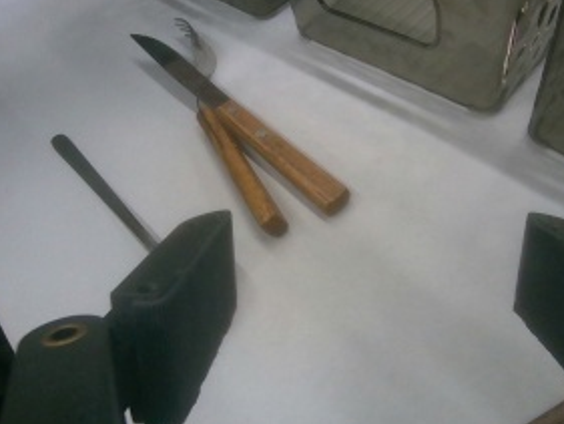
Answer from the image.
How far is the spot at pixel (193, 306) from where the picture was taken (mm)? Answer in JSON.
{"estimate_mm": 78}

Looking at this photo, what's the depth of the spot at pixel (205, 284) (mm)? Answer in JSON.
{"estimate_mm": 84}

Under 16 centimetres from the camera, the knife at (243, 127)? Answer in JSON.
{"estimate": false}

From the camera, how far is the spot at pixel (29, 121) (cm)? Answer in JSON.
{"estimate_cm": 31.8}

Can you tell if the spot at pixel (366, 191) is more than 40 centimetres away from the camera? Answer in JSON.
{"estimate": false}

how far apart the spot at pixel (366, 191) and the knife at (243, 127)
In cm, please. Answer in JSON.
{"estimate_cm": 7.7}

